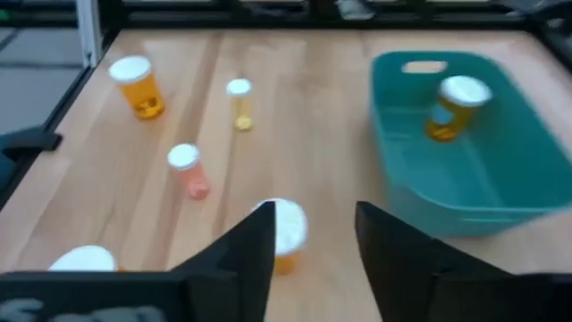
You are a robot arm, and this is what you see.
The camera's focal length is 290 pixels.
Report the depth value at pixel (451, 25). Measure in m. 0.506 meters.
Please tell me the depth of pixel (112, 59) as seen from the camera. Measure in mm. 452 millimeters.
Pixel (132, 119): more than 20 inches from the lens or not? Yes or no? No.
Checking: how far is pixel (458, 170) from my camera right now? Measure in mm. 323 millimeters.
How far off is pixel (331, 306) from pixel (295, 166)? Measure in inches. 5.8 inches.
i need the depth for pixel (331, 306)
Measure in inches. 9.5 inches.
